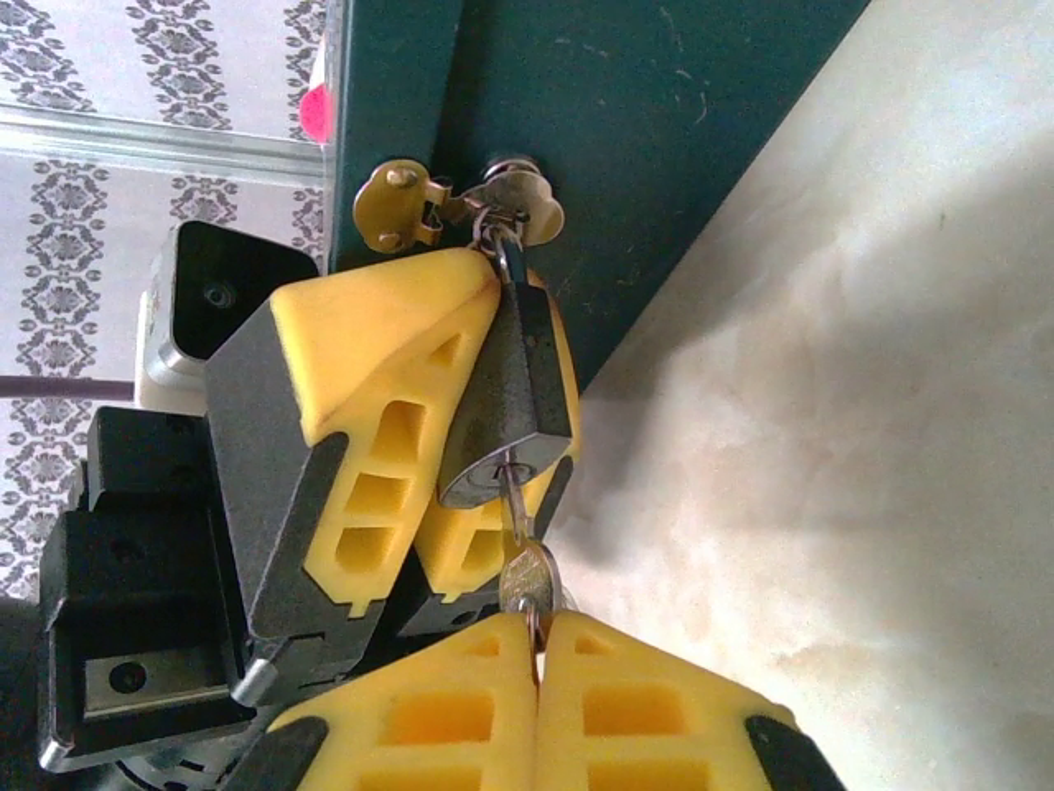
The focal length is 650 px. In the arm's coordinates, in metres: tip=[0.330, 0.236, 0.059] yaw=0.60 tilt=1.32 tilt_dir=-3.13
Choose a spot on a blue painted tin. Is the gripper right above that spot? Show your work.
Blue painted tin: at (643, 116)
Spot straight below the gripper: (805, 623)
Offset right in the image ≈ 0.000 m
Offset up in the image ≈ 0.085 m
Image right, in the arm's axes = (cos(yaw), sin(yaw)) = (cos(0.60), sin(0.60)) = (0.825, 0.565)
Image up, in the arm's axes = (-sin(yaw), cos(yaw)) = (-0.565, 0.825)
Move = offset right × image right + offset up × image up = 0.000 × (0.825, 0.565) + 0.085 × (-0.565, 0.825) = (-0.048, 0.070) m
Target = tip + move = (0.330, 0.236) + (-0.048, 0.070) = (0.282, 0.306) m
Distance to move = √((-0.048)² + 0.070²) = 0.085 m
Lined up (within 0.02 m)? 0.085 ≥ 0.02, so no
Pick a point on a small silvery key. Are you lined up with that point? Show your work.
Small silvery key: at (527, 574)
Spot straight below the gripper: (805, 623)
Offset right in the image ≈ 0.001 m
Offset up in the image ≈ 0.010 m
Image right, in the arm's axes = (cos(yaw), sin(yaw)) = (cos(0.60), sin(0.60)) = (0.825, 0.565)
Image up, in the arm's axes = (-sin(yaw), cos(yaw)) = (-0.565, 0.825)
Move = offset right × image right + offset up × image up = 0.001 × (0.825, 0.565) + 0.010 × (-0.565, 0.825) = (-0.005, 0.009) m
Target = tip + move = (0.330, 0.236) + (-0.005, 0.009) = (0.325, 0.245) m
Distance to move = √((-0.005)² + 0.009²) = 0.010 m
Lined up (within 0.02 m)? 0.010 < 0.02, so yes
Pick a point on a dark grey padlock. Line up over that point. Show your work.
Dark grey padlock: at (524, 388)
Spot straight below the gripper: (805, 623)
Offset right in the image ≈ -0.002 m
Offset up in the image ≈ 0.038 m
Image right, in the arm's axes = (cos(yaw), sin(yaw)) = (cos(0.60), sin(0.60)) = (0.825, 0.565)
Image up, in the arm's axes = (-sin(yaw), cos(yaw)) = (-0.565, 0.825)
Move = offset right × image right + offset up × image up = -0.002 × (0.825, 0.565) + 0.038 × (-0.565, 0.825) = (-0.023, 0.030) m
Target = tip + move = (0.330, 0.236) + (-0.023, 0.030) = (0.307, 0.266) m
Distance to move = √((-0.023)² + 0.030²) = 0.038 m
Lined up before moving (within 0.02 m)? 0.038 ≥ 0.02, so no
